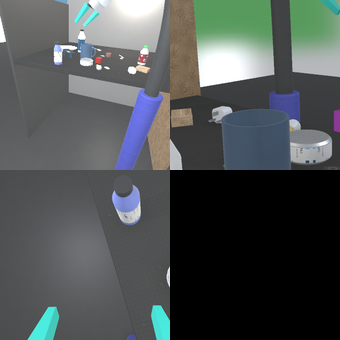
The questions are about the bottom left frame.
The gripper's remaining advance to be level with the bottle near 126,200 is 7.7 inches.
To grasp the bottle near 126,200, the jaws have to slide right.
